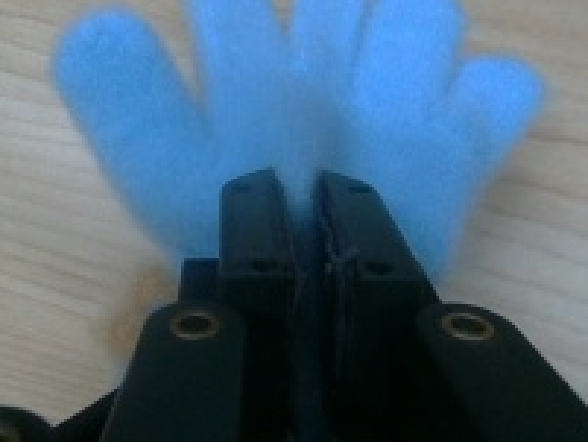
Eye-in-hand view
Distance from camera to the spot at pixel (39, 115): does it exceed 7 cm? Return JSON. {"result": true}
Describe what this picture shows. A black gripper with two jaws is positioned over a fuzzy light blue glove lying on a pale wood-grain surface, with a blurry tan object partly visible to the left.
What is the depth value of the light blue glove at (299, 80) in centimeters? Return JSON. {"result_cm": 13.6}
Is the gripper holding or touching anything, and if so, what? Possibly the glove; contact is unclear
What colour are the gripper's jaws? Black
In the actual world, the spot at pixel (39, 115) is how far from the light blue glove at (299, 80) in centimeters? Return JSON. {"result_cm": 7.5}
